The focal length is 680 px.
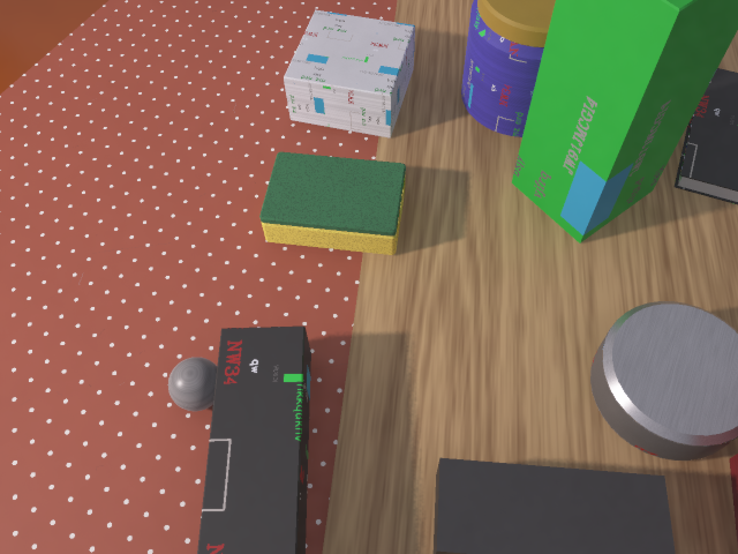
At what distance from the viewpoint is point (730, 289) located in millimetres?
430

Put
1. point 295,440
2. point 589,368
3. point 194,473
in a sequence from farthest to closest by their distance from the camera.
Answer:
point 589,368
point 194,473
point 295,440

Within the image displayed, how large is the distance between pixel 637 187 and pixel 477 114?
12.5 cm

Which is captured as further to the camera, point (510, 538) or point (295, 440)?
point (295, 440)

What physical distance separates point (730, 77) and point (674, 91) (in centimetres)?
19.1

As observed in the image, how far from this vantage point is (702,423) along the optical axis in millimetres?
349

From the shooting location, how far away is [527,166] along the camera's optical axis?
0.451 m

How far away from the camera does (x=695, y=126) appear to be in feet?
1.590

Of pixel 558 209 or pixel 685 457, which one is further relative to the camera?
pixel 558 209

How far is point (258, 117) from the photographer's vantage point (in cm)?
52.1

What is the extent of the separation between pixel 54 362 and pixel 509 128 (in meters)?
0.342

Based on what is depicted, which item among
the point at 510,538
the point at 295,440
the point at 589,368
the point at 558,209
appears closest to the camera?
the point at 510,538

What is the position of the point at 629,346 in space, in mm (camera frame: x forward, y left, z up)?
(372, -143, -38)

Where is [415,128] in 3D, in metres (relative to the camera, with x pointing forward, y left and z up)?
(0.508, -0.035, 0.111)

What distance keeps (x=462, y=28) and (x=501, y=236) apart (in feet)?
0.693

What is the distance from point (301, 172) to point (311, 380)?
139 mm

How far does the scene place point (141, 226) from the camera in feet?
1.540

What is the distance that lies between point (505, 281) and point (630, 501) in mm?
155

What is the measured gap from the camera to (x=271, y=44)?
0.564 metres

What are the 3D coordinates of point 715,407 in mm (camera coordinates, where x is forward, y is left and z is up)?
(353, -181, -68)

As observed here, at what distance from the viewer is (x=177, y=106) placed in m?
0.529

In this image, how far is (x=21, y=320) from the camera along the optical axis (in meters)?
0.433
